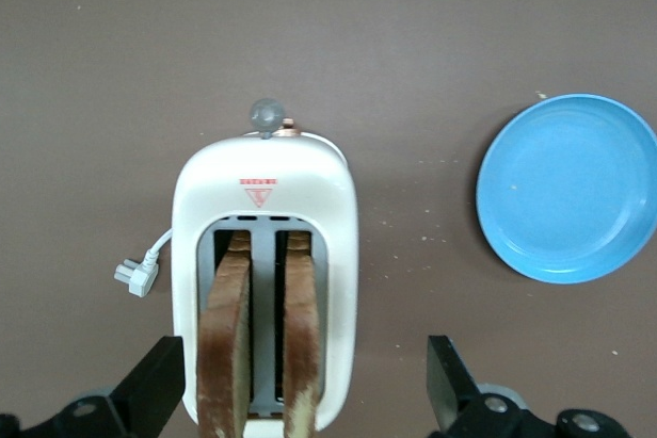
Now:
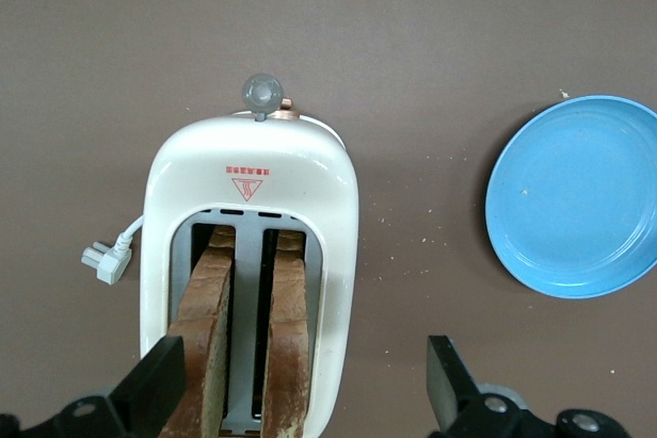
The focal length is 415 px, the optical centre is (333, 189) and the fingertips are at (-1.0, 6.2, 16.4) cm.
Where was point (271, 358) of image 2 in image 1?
[286, 333]
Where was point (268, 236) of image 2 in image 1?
[279, 237]
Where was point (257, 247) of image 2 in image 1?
[271, 248]
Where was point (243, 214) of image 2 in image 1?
[257, 219]
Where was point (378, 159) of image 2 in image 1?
[375, 166]
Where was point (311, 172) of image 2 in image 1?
[313, 179]
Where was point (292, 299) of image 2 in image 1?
[303, 287]
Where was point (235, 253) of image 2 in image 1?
[251, 254]
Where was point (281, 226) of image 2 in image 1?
[290, 227]
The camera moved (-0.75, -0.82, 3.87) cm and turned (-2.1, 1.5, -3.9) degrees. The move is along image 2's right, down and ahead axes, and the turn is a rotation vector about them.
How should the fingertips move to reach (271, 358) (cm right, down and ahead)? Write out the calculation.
Same point in image 1: (286, 333)
Lens distortion: small
Without the rotation = (286, 333) rotated by (2.1, -1.5, 3.9) degrees = (266, 313)
Disparity in y = 313 − 358 = -45 px
Pixels from centre = 313 − 189 = 124 px
Depth = (focal length × move down − pixels from centre × move ahead) ÷ disparity = (415 × (-0.82) − 124 × 3.87) ÷ (-45) = (-340.3 − 479.88) ÷ (-45) = -820.18 ÷ (-45) = 18.2 cm
Right of the camera = (x − centre x) × depth ÷ focal length = (271 − 333) × 18.2 ÷ 415 = -2.7 cm
Down from the camera = (y − centre y) × depth ÷ focal length = (358 − 189) × 18.2 ÷ 415 = 7.4 cm
From the fingertips = (right, down, depth) − fingertips = (-2.7, 7.4, 18.2) − (-1.0, 6.2, 16.4) = (-1.7, 1.2, 1.8) cm
Would the fingertips close on that exact spot? no
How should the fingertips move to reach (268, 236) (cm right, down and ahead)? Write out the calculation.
Same point in image 1: (279, 237)
Lens distortion: small
Without the rotation = (279, 237) rotated by (2.1, -1.5, 3.9) degrees = (265, 218)
Disparity in y = 218 − 236 = -18 px
Pixels from centre = 218 − 189 = 29 px
Depth = (focal length × move down − pixels from centre × move ahead) ÷ disparity = (415 × (-0.82) − 29 × 3.87) ÷ (-18) = (-340.3 − 112.23) ÷ (-18) = -452.53 ÷ (-18) = 25.1 cm
Right of the camera = (x − centre x) × depth ÷ focal length = (268 − 333) × 25.1 ÷ 415 = -3.9 cm
Down from the camera = (y − centre y) × depth ÷ focal length = (236 − 189) × 25.1 ÷ 415 = 2.8 cm
From the fingertips = (right, down, depth) − fingertips = (-3.9, 2.8, 25.1) − (-1.0, 6.2, 16.4) = (-2.9, -3.4, 8.7) cm
Would the fingertips close on that exact spot? no
